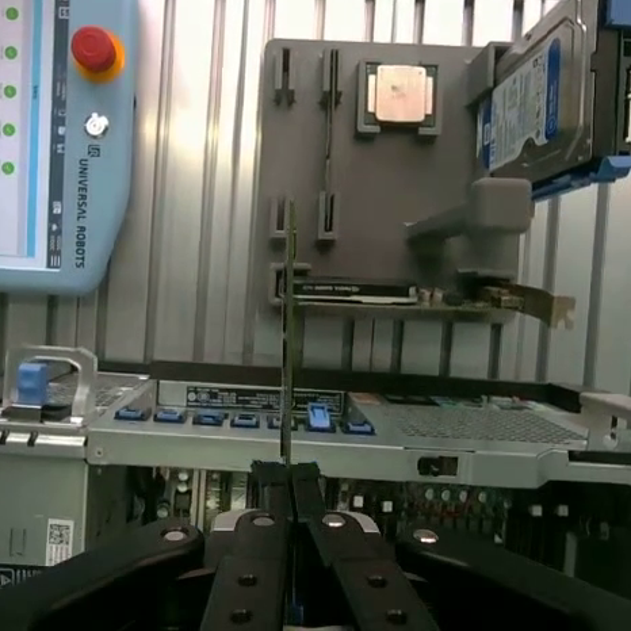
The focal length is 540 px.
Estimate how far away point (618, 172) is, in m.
0.27
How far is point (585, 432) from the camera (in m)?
0.32
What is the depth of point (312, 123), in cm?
41.7
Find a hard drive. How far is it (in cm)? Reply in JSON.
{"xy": [553, 123], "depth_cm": 30.8}
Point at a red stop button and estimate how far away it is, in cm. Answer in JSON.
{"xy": [92, 45], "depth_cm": 36.2}
